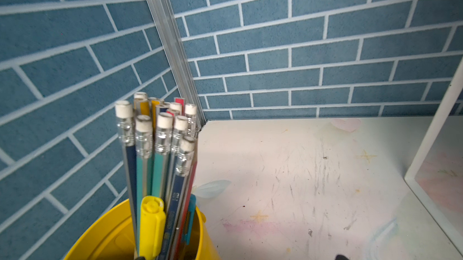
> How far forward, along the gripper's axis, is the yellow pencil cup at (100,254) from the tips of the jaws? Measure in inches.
1.3
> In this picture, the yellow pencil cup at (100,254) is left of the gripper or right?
left
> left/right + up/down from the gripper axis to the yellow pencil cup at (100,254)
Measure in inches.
left by 4.2 / down by 1.6
